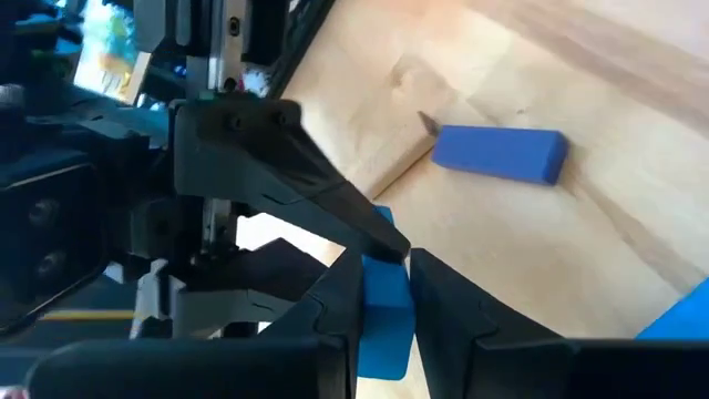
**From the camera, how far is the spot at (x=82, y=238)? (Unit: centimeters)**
Roughly 12.0 cm.

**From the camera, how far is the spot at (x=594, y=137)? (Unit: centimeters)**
Roughly 16.9 cm.

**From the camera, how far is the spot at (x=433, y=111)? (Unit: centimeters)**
Roughly 26.7 cm.

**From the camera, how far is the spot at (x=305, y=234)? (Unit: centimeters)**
Roughly 37.5 cm.

